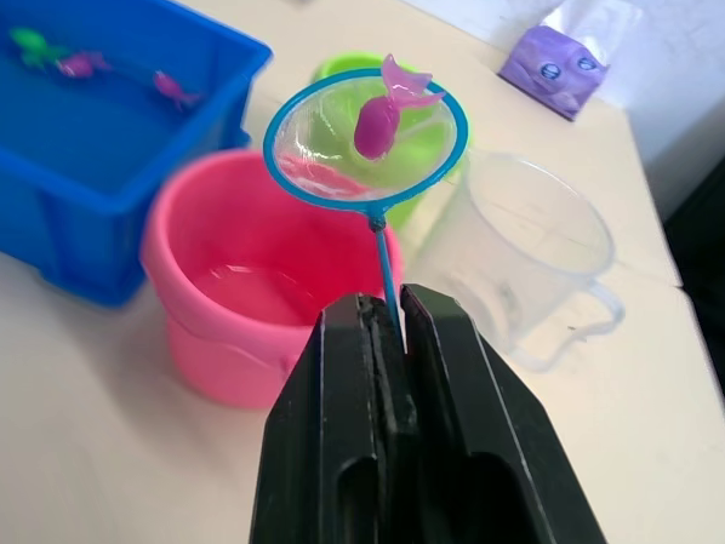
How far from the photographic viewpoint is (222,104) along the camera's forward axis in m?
0.267

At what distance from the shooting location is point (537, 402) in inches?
2.50

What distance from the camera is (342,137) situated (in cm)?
17.8

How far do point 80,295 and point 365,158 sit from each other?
180 millimetres

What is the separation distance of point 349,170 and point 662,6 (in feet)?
2.392

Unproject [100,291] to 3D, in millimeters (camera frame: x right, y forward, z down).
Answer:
(-141, 252, 10)

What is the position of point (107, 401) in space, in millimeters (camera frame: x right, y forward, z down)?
(-125, 230, 64)

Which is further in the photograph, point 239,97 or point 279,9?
point 279,9

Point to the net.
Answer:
(312, 138)

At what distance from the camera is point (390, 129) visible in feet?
0.562

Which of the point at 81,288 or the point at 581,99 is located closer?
the point at 81,288

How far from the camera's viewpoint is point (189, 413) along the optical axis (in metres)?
0.239

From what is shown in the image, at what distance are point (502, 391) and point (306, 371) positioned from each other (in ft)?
0.088

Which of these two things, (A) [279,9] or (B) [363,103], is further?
(A) [279,9]

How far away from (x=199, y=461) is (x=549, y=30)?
2.132ft

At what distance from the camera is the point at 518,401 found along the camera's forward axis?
0.205 feet

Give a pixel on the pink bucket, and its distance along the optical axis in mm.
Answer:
(227, 290), 269 mm

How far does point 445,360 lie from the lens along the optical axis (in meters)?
0.065

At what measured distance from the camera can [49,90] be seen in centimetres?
33.7
